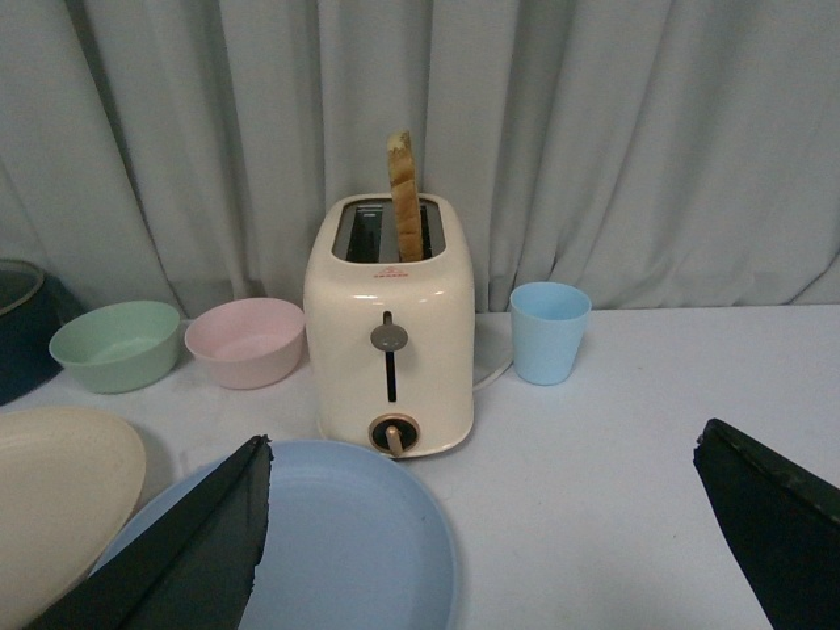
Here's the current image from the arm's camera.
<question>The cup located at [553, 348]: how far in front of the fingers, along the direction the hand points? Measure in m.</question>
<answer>0.336</answer>
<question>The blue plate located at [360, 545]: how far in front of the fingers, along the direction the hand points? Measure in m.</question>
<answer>0.162</answer>
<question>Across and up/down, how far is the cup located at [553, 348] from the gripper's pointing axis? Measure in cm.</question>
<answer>right: 11.5; down: 19.8</answer>
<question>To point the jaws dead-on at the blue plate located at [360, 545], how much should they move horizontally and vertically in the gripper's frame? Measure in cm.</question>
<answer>left: 5.1; down: 25.0</answer>
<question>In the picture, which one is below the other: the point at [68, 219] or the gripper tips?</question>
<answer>the gripper tips</answer>
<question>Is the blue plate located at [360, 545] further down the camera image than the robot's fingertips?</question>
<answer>yes</answer>
